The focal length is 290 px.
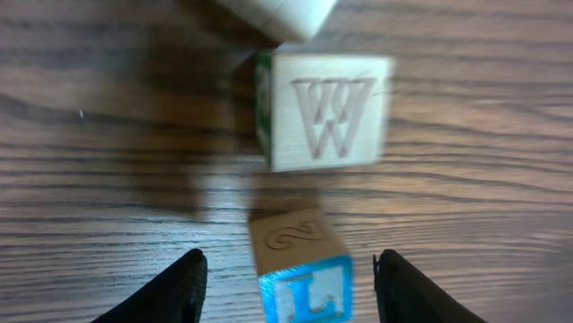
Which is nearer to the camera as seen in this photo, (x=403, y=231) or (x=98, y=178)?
(x=98, y=178)

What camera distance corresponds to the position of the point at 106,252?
0.341ft

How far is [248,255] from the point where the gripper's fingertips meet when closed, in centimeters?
2.8

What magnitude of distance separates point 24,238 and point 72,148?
36 millimetres

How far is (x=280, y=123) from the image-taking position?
7.2 centimetres

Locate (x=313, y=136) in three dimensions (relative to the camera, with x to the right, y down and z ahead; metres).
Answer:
(0.007, -0.006, 0.075)

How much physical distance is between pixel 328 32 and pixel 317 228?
0.215ft

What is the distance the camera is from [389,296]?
74mm

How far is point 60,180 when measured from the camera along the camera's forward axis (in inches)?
3.63

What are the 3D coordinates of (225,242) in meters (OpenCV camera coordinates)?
(-0.024, 0.032, 0.114)

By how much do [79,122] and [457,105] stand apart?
136mm

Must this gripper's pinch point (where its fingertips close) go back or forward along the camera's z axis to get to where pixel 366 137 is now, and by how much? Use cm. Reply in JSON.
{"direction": "back", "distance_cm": 1.7}

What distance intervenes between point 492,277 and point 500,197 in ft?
0.17

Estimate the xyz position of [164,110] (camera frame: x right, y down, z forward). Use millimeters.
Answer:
(-39, -16, 92)

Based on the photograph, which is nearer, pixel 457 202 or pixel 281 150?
pixel 281 150

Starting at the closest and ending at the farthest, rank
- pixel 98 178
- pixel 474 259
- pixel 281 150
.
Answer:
pixel 281 150 < pixel 98 178 < pixel 474 259

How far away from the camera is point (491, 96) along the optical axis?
0.392ft

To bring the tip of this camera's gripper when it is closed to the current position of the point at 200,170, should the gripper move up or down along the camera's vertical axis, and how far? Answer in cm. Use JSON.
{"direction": "up", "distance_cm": 3.1}

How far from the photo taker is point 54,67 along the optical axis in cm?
8.2

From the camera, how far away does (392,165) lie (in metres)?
0.12

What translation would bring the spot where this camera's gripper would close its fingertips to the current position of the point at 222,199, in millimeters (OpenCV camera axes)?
(-23, -20, 12)

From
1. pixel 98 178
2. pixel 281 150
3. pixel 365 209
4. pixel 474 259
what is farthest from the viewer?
pixel 474 259

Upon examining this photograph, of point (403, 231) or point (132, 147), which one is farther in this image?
point (403, 231)

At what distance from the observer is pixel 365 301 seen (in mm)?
144

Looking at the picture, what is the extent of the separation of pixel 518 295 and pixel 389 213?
0.12m

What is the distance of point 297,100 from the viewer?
0.07 metres

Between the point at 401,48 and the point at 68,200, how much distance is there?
125mm
